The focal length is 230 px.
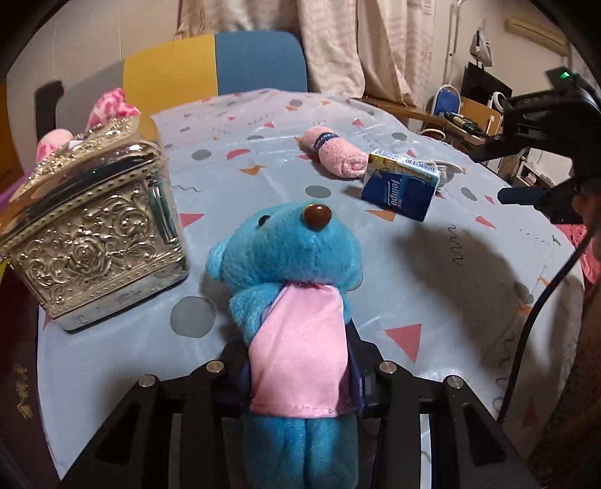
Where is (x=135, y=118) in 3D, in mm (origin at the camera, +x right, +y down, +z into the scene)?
(-127, -112, 119)

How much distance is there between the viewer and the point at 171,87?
0.562 m

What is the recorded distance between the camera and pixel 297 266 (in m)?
0.096

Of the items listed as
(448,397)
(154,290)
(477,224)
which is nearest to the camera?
(448,397)

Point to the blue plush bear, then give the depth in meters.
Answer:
(296, 301), 0.098 meters

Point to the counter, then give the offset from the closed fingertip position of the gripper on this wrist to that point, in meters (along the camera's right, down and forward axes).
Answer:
[431,271], offset (0.105, -0.028, 0.030)

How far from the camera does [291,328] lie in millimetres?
89

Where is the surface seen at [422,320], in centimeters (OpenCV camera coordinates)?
(7.9, 3.7, 12.9)

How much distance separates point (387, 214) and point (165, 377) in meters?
0.225

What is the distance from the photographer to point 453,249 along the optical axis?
180 millimetres

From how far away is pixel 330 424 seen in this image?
0.069 m

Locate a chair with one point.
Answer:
(210,63)

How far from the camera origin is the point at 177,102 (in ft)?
1.992

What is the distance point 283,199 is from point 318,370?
0.574 ft

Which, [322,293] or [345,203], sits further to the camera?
[345,203]

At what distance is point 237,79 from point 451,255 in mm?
904

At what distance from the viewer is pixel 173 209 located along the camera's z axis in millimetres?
116

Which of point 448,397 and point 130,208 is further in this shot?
point 130,208

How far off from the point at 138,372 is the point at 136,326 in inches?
1.27

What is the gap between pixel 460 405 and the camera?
0.049 meters
